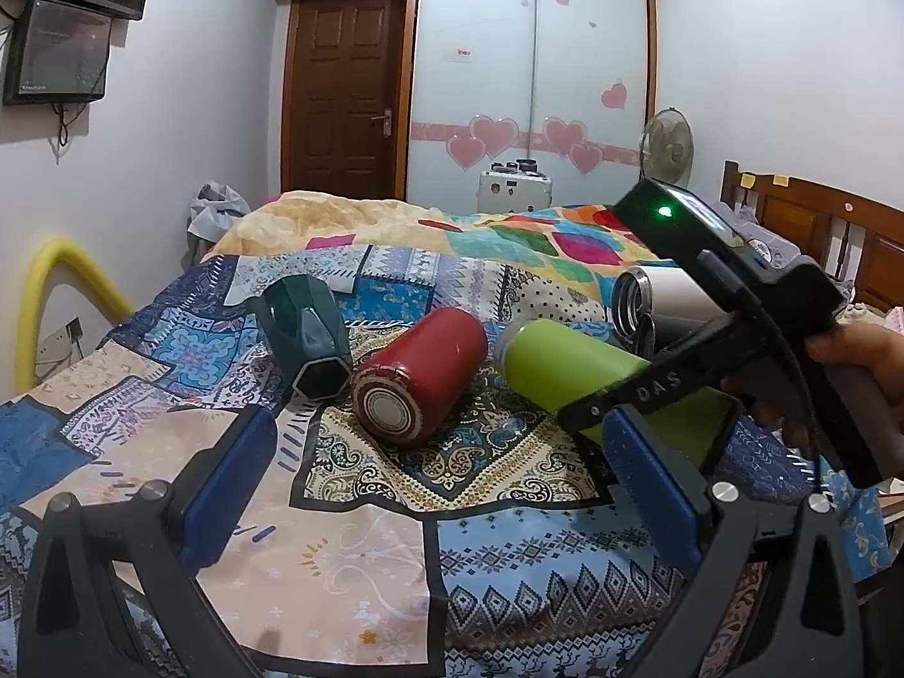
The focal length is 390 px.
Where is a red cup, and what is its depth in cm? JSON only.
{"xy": [405, 386], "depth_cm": 21.4}
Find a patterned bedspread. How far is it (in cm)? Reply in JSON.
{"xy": [487, 568], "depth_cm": 14.7}
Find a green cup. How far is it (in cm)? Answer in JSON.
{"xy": [547, 361], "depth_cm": 25.4}
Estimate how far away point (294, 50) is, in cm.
233.2
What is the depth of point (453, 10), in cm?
181.2
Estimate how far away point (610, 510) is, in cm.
17.9
